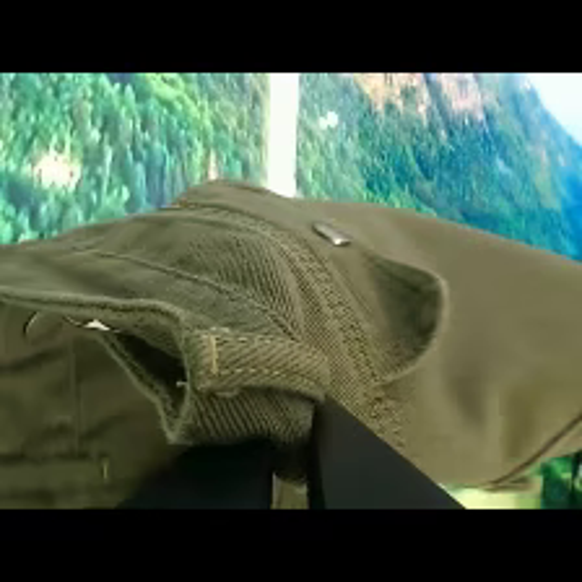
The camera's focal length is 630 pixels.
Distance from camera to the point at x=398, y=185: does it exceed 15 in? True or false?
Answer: true
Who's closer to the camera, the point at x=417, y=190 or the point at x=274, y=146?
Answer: Closer: the point at x=274, y=146
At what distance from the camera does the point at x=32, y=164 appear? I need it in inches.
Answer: That's 11.8 in.
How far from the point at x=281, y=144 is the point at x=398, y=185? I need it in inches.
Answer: It's about 5.2 in.
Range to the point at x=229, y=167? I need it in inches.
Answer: Close to 15.1 in.
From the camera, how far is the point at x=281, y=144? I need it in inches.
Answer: Somewhere near 16.5 in.
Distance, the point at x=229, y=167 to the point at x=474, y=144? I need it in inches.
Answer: It's about 12.4 in.
